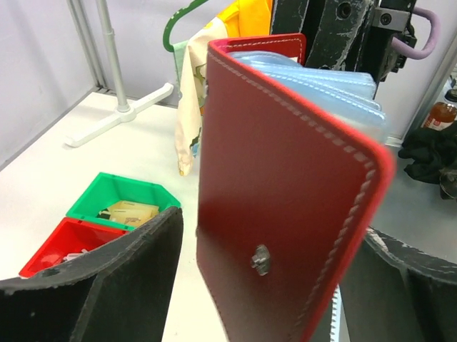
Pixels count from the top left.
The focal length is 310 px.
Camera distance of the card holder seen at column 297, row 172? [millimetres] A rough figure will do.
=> approx. 82 mm
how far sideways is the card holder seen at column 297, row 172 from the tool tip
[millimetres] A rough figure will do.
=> 12 mm right
